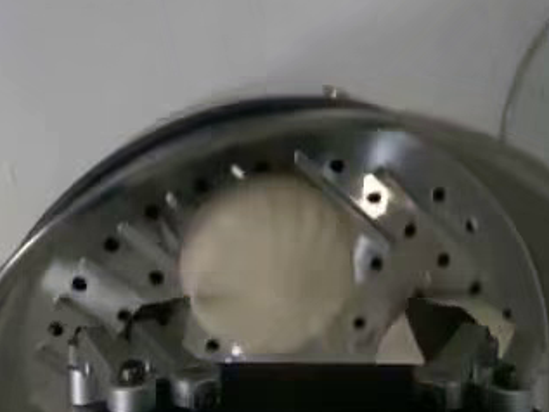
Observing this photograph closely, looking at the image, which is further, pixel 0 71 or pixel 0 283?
pixel 0 71

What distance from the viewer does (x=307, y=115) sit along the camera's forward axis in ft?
0.62

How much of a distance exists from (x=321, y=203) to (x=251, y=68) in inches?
6.90

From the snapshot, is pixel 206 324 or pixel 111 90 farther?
pixel 111 90

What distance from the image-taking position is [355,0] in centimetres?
39.0

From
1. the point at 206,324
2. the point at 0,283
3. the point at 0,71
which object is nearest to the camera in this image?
the point at 0,283

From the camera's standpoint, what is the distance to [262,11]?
380 millimetres

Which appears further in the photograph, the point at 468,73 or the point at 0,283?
the point at 468,73

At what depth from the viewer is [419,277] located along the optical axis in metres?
0.28

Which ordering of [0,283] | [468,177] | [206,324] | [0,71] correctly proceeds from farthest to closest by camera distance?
[0,71] → [468,177] → [206,324] → [0,283]

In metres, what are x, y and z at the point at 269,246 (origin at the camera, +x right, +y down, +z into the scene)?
(-0.002, 0.016, 0.227)

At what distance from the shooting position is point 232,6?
37.6 centimetres

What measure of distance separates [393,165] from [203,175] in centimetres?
8.8

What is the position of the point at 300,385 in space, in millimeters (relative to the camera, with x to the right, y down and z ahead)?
(7, 49, 159)

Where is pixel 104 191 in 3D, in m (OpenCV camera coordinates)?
(-0.069, -0.006, 0.230)

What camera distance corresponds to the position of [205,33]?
377mm

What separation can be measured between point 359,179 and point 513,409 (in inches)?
5.17

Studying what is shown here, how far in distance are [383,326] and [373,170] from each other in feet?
0.26

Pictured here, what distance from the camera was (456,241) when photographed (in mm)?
278

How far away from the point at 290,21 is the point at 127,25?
0.11m

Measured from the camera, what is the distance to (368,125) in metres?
0.19

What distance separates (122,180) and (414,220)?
13.7cm

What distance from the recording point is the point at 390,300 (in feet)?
0.92
